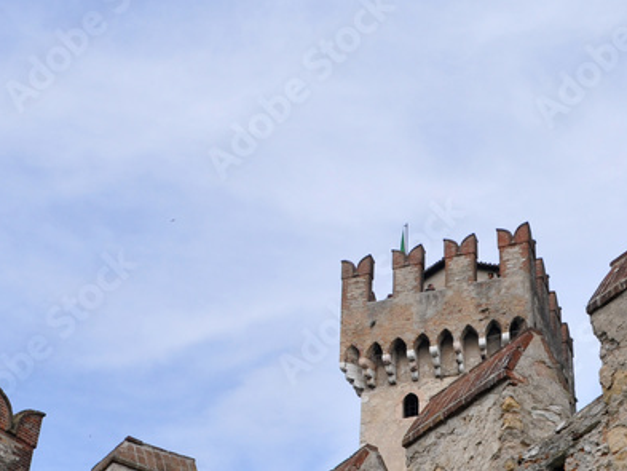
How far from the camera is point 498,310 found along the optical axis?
30.8 metres

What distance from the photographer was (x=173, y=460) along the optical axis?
11.1 m

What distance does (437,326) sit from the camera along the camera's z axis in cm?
3150

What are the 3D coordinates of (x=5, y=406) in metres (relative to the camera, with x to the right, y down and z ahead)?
(-3.95, 2.18, 16.30)

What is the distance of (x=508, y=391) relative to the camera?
6.30 meters

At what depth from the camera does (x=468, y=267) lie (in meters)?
32.1

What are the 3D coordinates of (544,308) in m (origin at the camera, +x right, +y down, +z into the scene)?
(5.55, 1.80, 31.98)

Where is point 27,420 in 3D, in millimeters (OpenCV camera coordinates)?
(-3704, 2398, 16511)

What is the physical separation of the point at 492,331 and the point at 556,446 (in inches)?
982

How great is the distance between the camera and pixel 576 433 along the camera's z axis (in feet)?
19.1

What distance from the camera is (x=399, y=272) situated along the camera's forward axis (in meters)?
33.5

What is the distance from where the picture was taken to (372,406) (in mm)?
31608

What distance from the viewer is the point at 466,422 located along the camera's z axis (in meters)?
6.50
